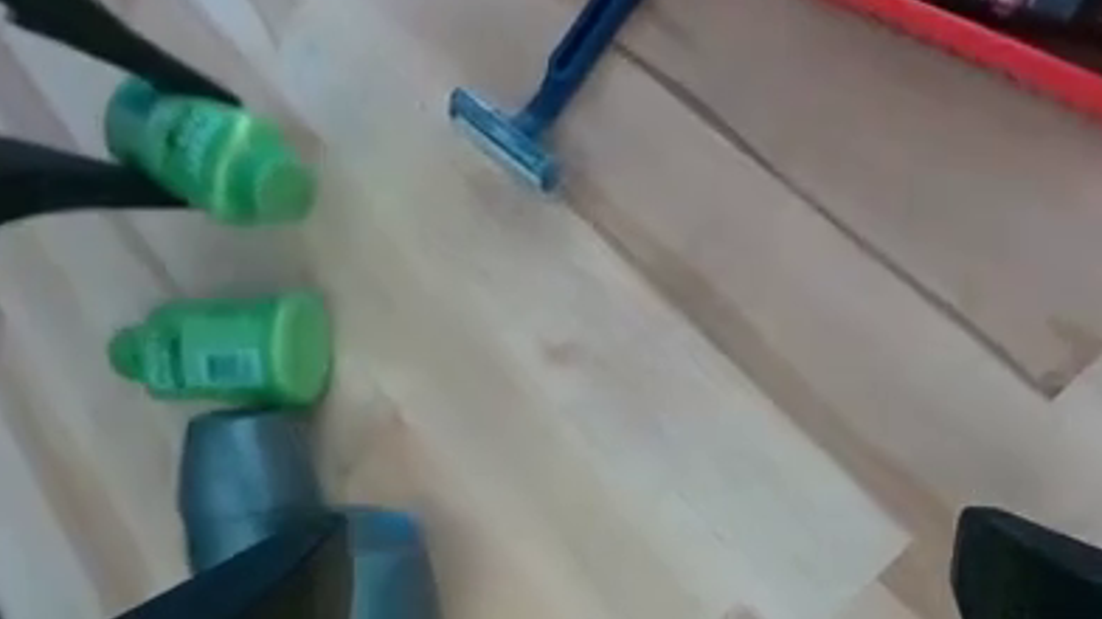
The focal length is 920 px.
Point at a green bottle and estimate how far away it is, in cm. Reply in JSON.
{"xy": [215, 153], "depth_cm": 28.6}
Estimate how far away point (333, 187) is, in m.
0.323
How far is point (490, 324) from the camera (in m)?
0.285
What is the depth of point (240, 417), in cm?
28.8
